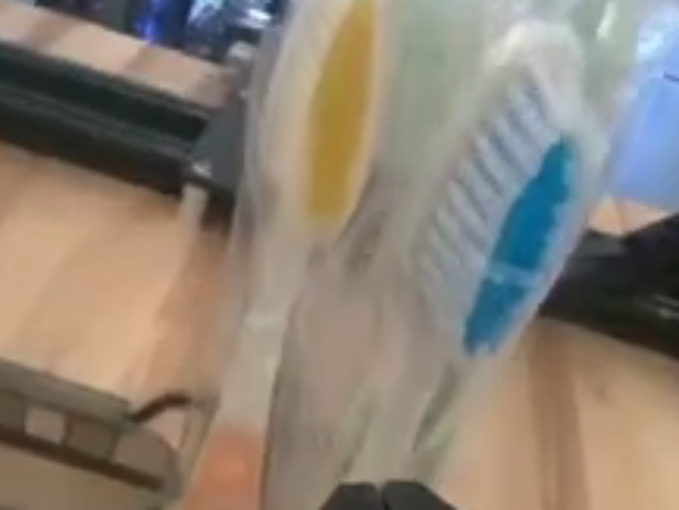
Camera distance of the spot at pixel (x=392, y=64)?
10.3 cm
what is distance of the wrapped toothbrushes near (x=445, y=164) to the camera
10.5 cm
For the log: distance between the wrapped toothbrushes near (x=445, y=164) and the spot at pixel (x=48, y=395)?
11.8 cm
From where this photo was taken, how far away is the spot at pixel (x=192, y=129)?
51.3 cm
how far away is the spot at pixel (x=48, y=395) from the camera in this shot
19.5 cm
